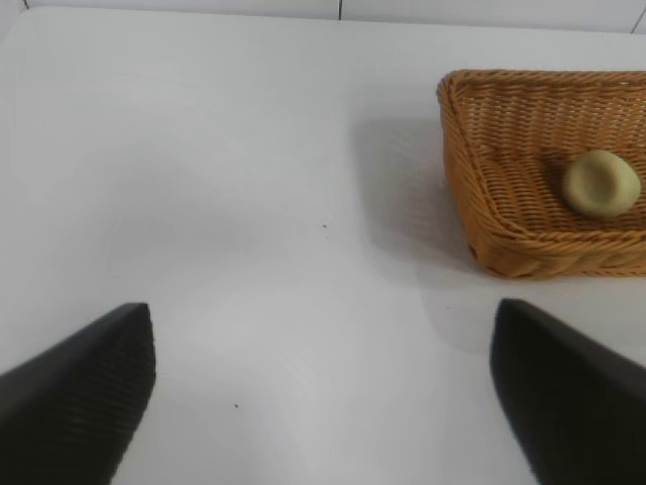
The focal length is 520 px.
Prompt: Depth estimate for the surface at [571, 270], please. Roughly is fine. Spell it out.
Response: forty centimetres

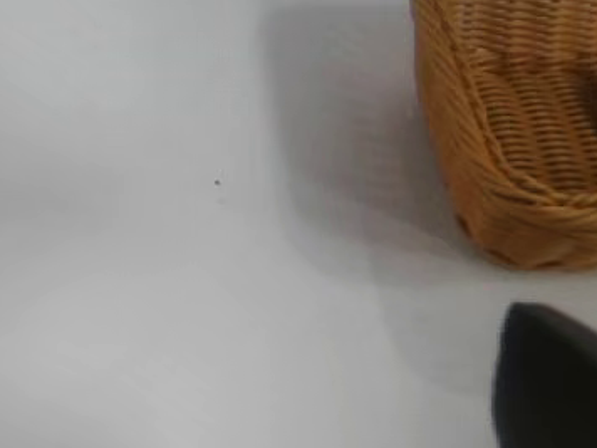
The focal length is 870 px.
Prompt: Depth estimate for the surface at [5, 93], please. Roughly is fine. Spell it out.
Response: forty-eight centimetres

